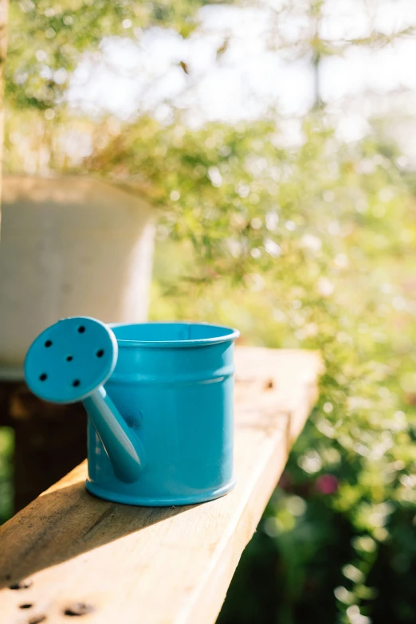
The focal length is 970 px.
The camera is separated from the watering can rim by 64.8 centimetres.
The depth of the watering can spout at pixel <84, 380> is 58.0 centimetres.
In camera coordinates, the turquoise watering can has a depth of 65.4 centimetres.
